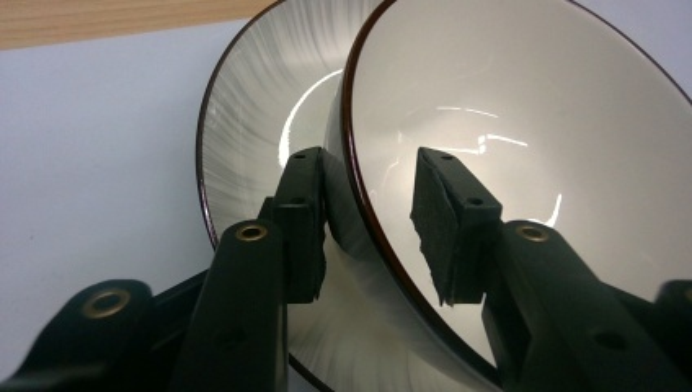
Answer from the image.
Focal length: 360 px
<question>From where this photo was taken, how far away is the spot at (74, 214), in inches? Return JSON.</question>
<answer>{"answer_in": 4.5}</answer>
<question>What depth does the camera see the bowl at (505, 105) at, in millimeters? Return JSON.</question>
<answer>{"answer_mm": 164}</answer>
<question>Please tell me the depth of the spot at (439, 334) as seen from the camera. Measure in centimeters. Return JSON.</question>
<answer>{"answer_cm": 6.9}</answer>
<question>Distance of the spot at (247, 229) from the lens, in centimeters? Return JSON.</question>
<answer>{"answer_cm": 7.0}</answer>
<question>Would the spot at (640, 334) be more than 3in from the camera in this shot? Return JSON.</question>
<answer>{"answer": false}</answer>
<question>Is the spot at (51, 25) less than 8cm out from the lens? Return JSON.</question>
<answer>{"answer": false}</answer>
